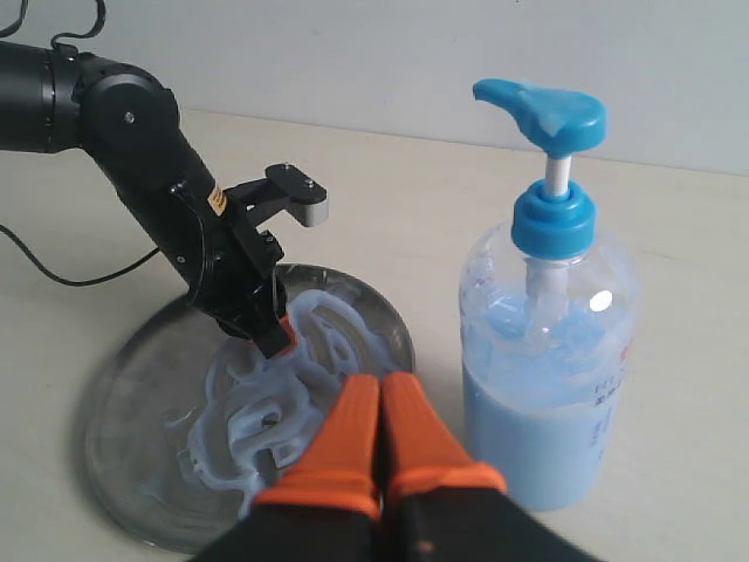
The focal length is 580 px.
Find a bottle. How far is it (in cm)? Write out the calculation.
Position in the image: (550, 289)
Opposite edges: (461, 290), (637, 303)
Apparent span = √((637 − 461)² + (303 − 290)²) = 176 px
Real span ≈ 8.1 cm
Distance from the camera = focal length × real span ÷ apparent span = 580 × 8.1 ÷ 176 = 26.7 cm
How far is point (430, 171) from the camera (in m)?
0.651
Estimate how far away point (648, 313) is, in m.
0.467
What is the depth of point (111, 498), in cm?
39.8
